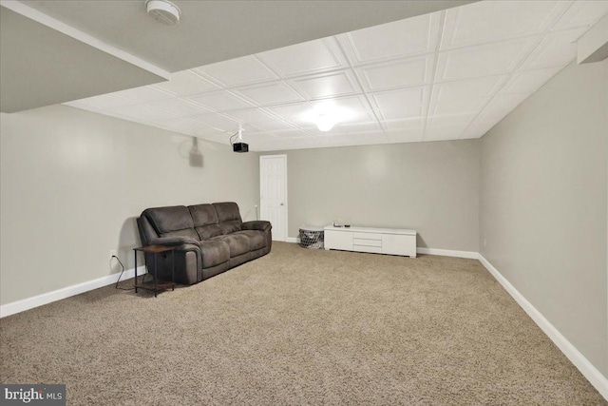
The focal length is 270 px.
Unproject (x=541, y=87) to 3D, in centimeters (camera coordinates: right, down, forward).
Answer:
(228, -111, 263)

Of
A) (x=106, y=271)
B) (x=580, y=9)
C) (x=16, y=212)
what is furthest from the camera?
(x=106, y=271)

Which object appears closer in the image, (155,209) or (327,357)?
(327,357)

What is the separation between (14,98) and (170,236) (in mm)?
2337

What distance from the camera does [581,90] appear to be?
79.0 inches

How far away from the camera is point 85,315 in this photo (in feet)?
9.42

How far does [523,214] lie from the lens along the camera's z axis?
118 inches

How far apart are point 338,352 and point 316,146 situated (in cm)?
486

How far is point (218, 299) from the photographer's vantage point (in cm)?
330

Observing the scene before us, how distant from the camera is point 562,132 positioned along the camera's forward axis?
88.2 inches

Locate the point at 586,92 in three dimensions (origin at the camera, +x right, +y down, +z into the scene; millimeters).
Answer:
(2012, -785, 1950)

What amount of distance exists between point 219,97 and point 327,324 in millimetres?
2602

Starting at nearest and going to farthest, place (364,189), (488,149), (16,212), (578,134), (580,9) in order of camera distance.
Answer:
1. (580,9)
2. (578,134)
3. (16,212)
4. (488,149)
5. (364,189)

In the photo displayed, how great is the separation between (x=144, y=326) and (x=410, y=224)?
4.95 meters

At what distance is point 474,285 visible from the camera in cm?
372

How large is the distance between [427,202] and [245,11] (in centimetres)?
524

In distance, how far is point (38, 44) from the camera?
1.47 metres

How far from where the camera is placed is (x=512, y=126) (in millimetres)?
3406

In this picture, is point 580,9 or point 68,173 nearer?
point 580,9

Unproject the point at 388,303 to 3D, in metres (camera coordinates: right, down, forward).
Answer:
(0.97, 1.16, 3.15)

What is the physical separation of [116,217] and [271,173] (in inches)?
148

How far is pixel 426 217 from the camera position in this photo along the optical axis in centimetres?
563

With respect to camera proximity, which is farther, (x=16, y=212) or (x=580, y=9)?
(x=16, y=212)
